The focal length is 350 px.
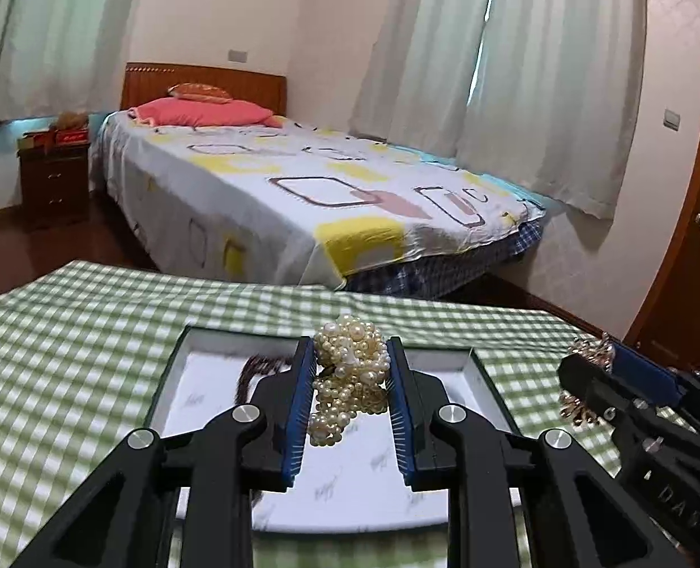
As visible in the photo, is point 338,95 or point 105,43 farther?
point 338,95

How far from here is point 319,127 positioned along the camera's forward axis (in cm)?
242.5

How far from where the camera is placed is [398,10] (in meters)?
1.633

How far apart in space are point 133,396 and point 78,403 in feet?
0.201

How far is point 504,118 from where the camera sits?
148.2 centimetres

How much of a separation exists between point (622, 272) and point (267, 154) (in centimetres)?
168.3

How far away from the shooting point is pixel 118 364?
303 mm

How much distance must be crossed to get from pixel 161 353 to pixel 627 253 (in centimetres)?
182.5

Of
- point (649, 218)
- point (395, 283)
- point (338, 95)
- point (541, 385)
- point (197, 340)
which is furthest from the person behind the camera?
point (338, 95)

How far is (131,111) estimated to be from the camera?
159.4cm

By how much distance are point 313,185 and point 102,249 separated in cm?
128.1

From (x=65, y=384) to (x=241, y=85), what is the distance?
8.628ft

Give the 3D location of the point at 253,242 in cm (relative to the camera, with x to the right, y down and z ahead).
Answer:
(-18.3, -7.7, 64.2)

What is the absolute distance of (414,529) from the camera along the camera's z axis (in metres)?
0.222

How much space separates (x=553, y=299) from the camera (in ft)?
5.316

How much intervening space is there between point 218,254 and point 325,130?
72.35 inches

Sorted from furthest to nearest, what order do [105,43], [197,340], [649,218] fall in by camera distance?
[105,43]
[649,218]
[197,340]

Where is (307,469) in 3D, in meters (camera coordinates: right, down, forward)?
(-0.035, 0.155, 0.261)

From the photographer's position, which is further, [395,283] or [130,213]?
[130,213]

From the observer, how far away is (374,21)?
1864 mm

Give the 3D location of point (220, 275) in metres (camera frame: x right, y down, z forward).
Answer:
(-0.295, -0.017, 0.757)

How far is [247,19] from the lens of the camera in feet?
6.624

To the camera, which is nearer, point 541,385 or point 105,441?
point 105,441
